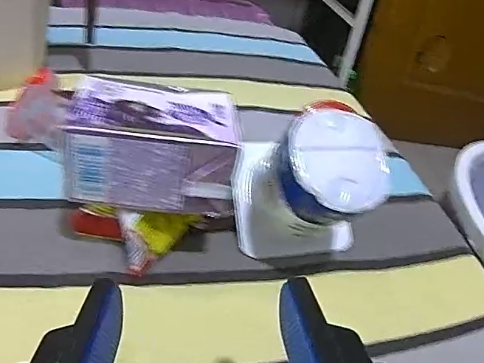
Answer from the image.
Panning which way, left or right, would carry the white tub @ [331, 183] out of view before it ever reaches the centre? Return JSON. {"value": "left"}
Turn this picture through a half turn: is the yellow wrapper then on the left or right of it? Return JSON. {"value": "right"}
